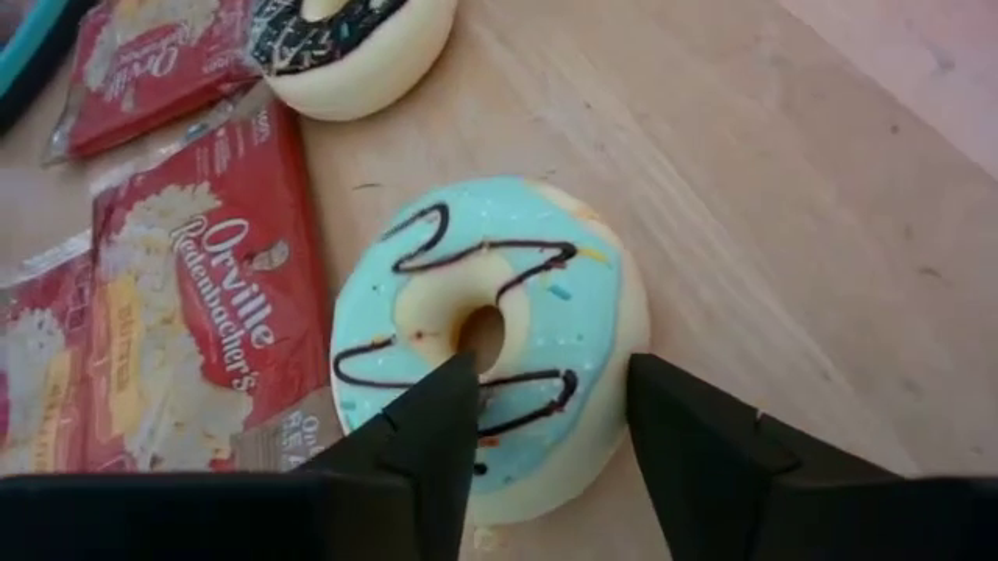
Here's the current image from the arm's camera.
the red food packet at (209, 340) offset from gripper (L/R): 0.107 m to the left
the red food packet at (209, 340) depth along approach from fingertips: 0.052 m
